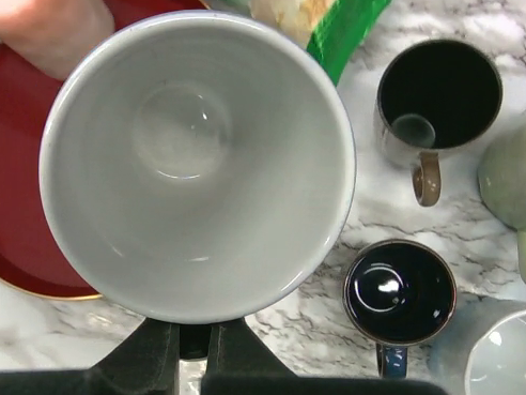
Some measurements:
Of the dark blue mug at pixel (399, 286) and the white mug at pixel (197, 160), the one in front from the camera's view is the white mug.
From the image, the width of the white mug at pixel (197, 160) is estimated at 6.7 cm.
